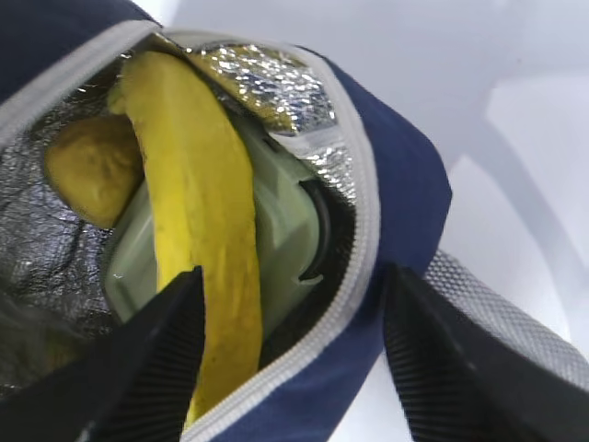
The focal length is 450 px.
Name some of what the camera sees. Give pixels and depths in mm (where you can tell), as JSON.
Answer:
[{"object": "lunch box", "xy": [281, 226], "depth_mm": 190}, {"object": "pear", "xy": [91, 166]}, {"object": "banana", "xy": [198, 230], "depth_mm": 169}]

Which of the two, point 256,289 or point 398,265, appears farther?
point 256,289

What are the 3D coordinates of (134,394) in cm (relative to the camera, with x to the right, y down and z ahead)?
(-2.6, 3.1, 7.3)

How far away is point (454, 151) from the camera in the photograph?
21.6 centimetres

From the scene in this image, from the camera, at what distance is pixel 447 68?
21.6cm

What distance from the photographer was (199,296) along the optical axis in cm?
11.4

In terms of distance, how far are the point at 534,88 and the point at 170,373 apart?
0.183 meters

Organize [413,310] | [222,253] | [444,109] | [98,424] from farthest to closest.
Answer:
[444,109] → [222,253] → [413,310] → [98,424]

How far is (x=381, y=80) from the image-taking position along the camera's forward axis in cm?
23.7

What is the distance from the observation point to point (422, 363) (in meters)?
0.093

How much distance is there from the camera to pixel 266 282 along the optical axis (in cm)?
19.3

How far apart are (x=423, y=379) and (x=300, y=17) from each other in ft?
0.743

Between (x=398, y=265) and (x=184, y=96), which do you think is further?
(x=184, y=96)

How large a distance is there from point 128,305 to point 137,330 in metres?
0.171

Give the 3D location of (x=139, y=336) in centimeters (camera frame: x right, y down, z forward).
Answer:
(-2.9, 2.5, 8.5)

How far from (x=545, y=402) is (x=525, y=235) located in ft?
0.493

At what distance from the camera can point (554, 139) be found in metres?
0.191

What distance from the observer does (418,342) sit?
0.095 metres
